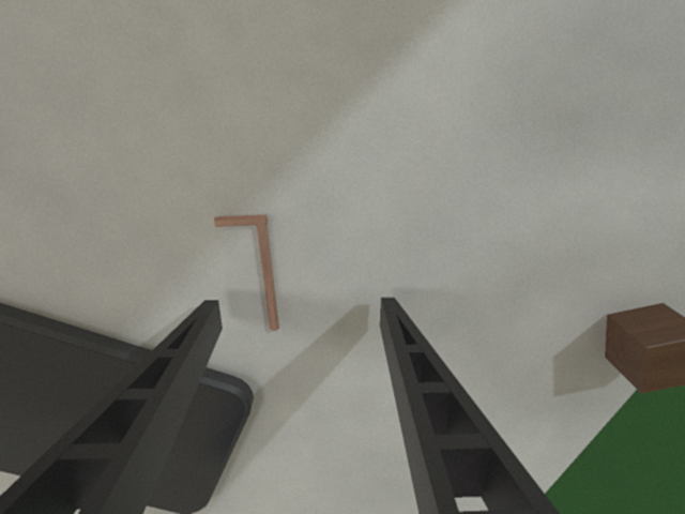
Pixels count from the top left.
Estimate the distance from the camera to the point at (506, 65). Answer in centimeters. Reply in plain English.
Answer: The estimated depth of the point at (506, 65) from the camera is 10.9 cm.
Estimate the distance from the camera to the hex key located at (263, 255). Answer in centimeters. Reply in plain English.
Answer: The estimated depth of the hex key located at (263, 255) from the camera is 12.6 cm.
Estimate the distance from the camera to the block located at (648, 346). Answer in centimeters. Reply in plain English.
Answer: The estimated depth of the block located at (648, 346) from the camera is 12.5 cm.
Estimate the distance from the camera to the phone located at (79, 375). Answer in centimeters. Reply in plain English.
Answer: The estimated depth of the phone located at (79, 375) from the camera is 13.7 cm.
